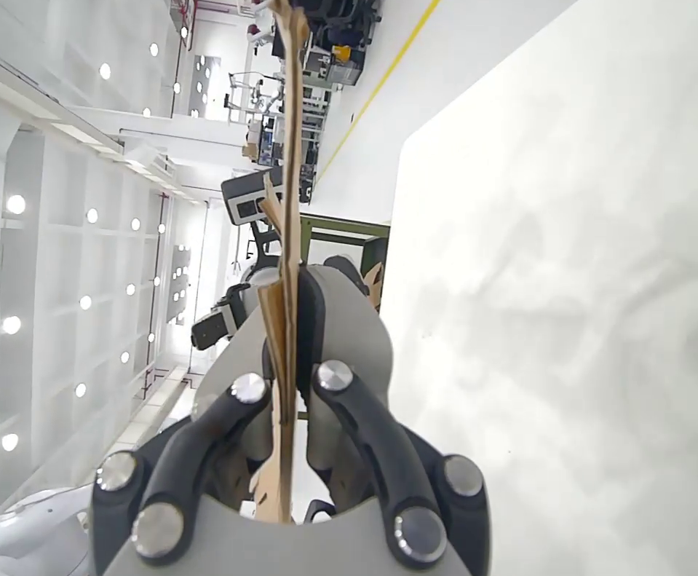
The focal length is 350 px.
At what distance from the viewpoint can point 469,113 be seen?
0.475 m

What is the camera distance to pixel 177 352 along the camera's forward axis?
21.498 feet

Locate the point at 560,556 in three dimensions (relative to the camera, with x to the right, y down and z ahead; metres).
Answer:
(0.167, 0.210, 0.274)

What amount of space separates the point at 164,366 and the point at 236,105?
5.226 meters

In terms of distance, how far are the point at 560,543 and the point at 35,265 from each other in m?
5.720

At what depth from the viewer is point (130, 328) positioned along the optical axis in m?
6.176

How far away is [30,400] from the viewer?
12.870ft

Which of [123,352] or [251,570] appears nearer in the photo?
[251,570]

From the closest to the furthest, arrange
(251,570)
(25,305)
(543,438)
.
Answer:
(251,570) < (543,438) < (25,305)

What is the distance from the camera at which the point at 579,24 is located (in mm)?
300

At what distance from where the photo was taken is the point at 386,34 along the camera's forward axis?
2889 millimetres

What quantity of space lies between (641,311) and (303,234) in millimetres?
909

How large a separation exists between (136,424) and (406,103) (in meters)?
6.754

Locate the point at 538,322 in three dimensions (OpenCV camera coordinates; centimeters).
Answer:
(17.0, 3.1, 33.1)

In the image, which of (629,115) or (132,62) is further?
(132,62)

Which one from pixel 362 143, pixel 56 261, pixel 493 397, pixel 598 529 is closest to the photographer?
pixel 598 529

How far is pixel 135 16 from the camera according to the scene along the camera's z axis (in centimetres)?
515.6

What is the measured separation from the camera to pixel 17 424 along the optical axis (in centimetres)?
381.7

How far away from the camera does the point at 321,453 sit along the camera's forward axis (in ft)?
0.284

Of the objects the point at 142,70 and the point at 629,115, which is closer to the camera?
the point at 629,115

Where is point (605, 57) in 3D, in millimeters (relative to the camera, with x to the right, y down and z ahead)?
(199, -178, 275)

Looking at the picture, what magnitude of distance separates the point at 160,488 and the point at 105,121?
656.8 cm

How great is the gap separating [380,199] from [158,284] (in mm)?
5774
